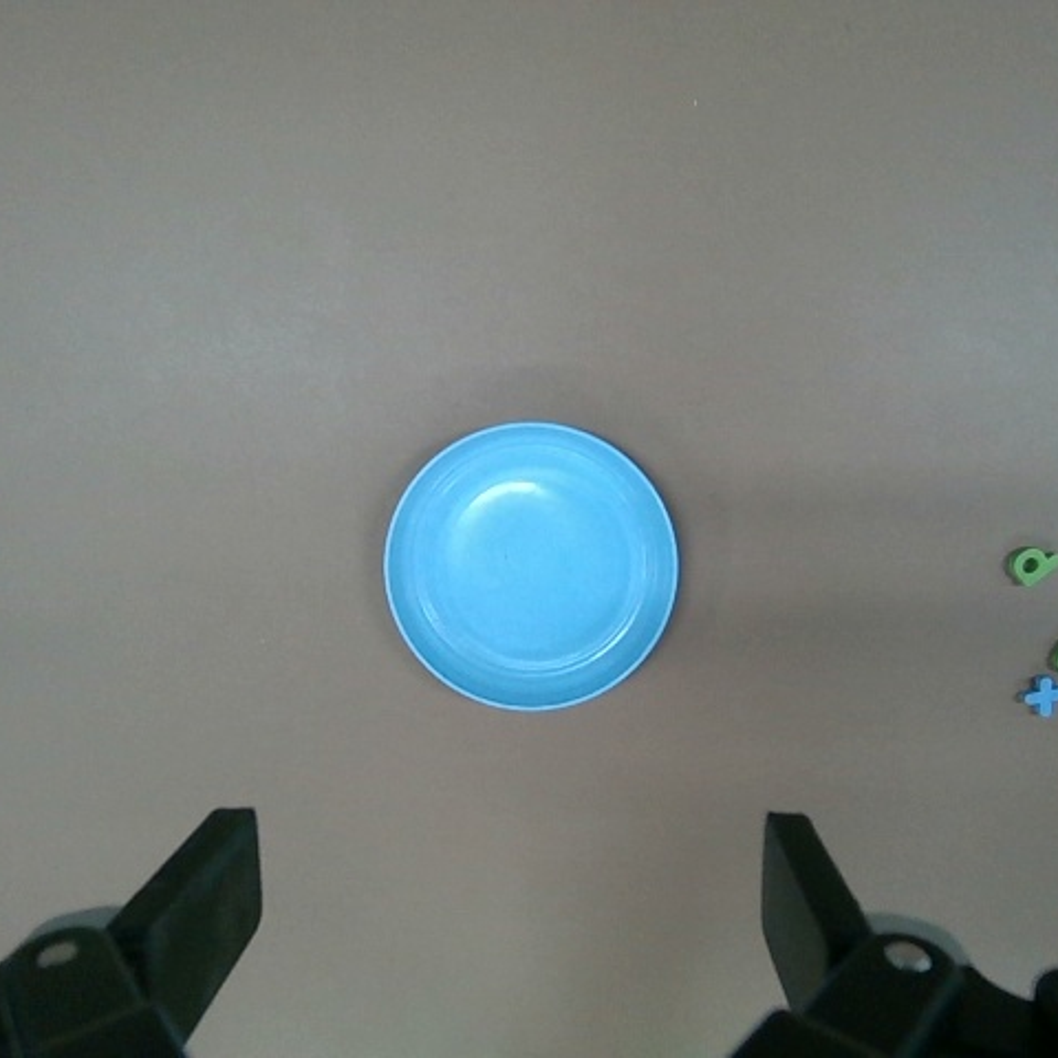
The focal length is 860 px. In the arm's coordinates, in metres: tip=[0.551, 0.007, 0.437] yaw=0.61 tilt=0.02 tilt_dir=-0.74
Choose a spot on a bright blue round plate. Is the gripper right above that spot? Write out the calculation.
Bright blue round plate: at (530, 541)
Going straight down, the gripper lands at: (547, 557)
Error right in the image ≈ -0.012 m
Error up in the image ≈ 0.012 m
Image right, in the arm's axes = (cos(yaw), sin(yaw)) = (cos(0.61), sin(0.61)) = (0.820, 0.573)
Image up, in the arm's axes = (-sin(yaw), cos(yaw)) = (-0.573, 0.820)
Move = error right * image right + error up * image up = -0.012 * (0.820, 0.573) + 0.012 * (-0.573, 0.820) = (-0.017, 0.003) m
New position = tip + move = (0.551, 0.007) + (-0.017, 0.003) = (0.534, 0.010) m
Distance to move = sqrt((-0.017)^2 + 0.003^2) = 0.017 m
Lined up (within 0.02 m)? 0.017 < 0.02, so yes
